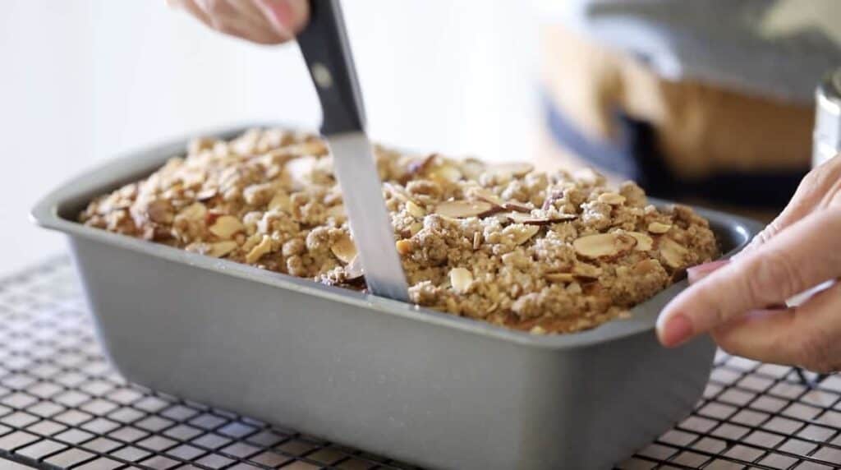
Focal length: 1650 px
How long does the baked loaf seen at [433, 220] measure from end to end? 19.9cm
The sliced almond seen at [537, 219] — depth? 51.2cm
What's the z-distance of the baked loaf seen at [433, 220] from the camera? 51.2cm
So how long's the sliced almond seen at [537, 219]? 2.4cm
